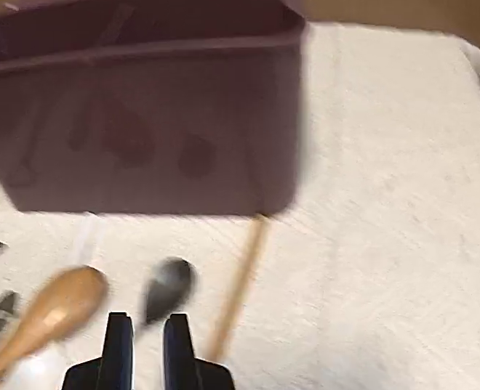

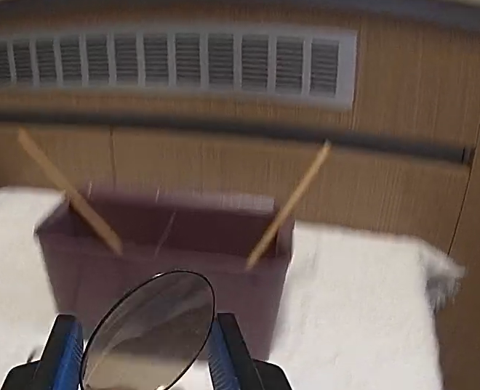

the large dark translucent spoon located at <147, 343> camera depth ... 12.6 cm
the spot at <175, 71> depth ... 48.9 cm
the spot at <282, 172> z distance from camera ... 52.1 cm
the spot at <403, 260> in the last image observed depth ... 47.6 cm
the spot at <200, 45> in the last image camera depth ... 47.1 cm
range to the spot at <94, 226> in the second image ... 36.5 cm
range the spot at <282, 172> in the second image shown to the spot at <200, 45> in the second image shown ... 17.1 cm
